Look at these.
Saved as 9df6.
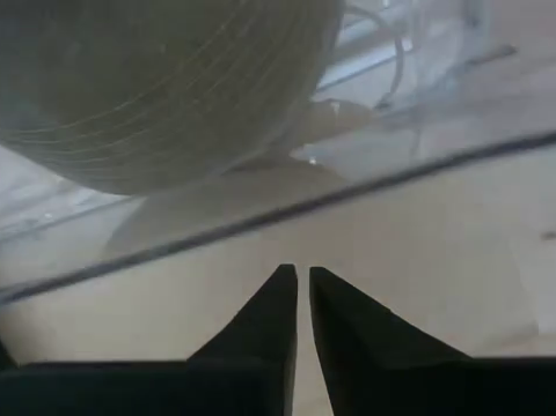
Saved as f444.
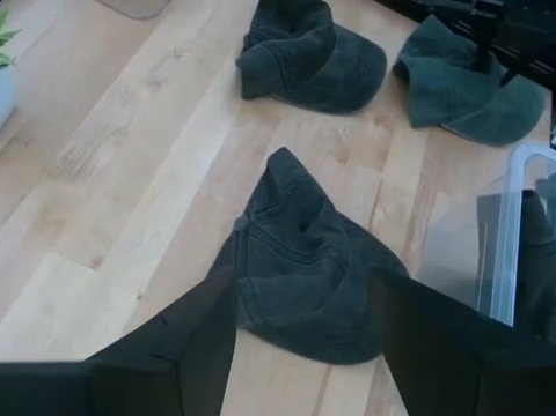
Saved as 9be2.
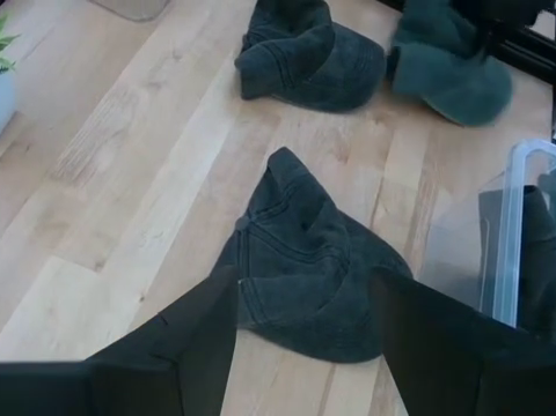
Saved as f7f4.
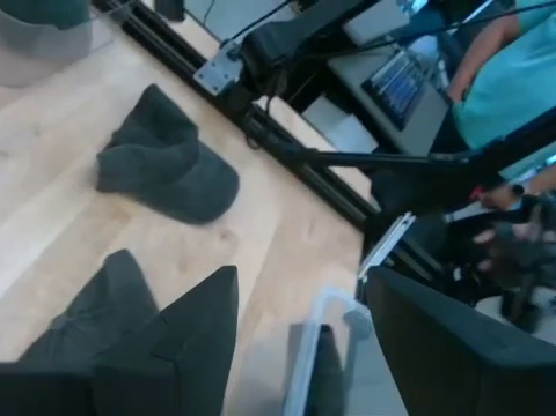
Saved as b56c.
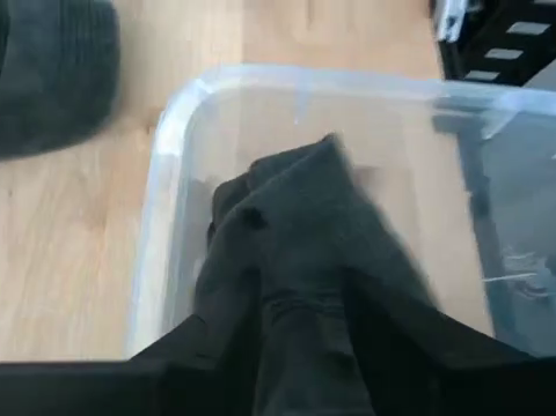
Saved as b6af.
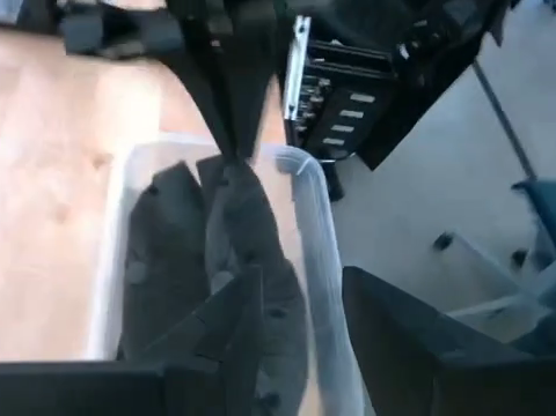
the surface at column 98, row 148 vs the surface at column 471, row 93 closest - the surface at column 98, row 148
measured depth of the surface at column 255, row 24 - 18.6 cm
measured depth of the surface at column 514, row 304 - 111.3 cm
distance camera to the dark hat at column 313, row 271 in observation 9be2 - 32.6 cm
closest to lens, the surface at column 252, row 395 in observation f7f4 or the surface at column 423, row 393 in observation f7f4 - the surface at column 423, row 393 in observation f7f4
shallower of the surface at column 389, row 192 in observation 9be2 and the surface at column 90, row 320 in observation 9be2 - the surface at column 90, row 320 in observation 9be2
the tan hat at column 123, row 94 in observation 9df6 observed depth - 10.6 cm
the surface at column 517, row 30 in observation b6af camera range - 287.5 cm
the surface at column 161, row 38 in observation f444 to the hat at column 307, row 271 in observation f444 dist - 33.1 cm
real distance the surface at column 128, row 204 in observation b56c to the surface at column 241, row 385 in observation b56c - 22.0 cm
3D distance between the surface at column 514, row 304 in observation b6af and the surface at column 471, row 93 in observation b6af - 156.9 cm
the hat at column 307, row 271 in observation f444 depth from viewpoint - 32.7 cm
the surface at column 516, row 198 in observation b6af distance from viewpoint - 186.5 cm
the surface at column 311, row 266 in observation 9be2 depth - 33.0 cm
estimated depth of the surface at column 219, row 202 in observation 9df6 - 13.7 cm
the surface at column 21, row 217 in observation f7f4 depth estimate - 36.6 cm
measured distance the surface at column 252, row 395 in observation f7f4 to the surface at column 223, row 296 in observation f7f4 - 39.8 cm
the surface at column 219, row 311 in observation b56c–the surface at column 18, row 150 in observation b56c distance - 25.9 cm
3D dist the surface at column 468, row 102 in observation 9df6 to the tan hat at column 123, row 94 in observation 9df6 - 10.5 cm
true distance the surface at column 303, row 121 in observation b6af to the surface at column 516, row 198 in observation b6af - 157.8 cm
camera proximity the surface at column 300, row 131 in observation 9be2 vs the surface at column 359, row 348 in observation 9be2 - the surface at column 359, row 348 in observation 9be2
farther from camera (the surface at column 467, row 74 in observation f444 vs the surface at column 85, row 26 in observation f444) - the surface at column 467, row 74 in observation f444
